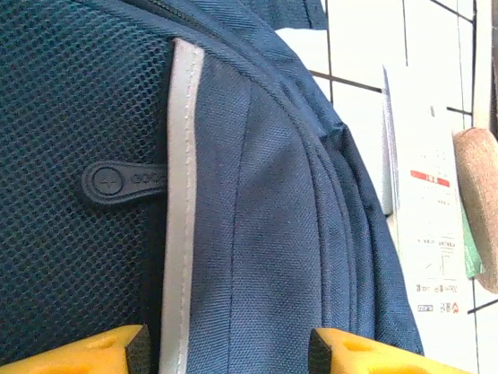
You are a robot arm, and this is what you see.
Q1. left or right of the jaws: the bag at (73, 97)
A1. Left

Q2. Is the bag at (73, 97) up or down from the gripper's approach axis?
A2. Up

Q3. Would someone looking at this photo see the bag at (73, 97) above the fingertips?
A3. Yes

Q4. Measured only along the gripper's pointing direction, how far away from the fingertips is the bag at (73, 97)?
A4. 3.1cm

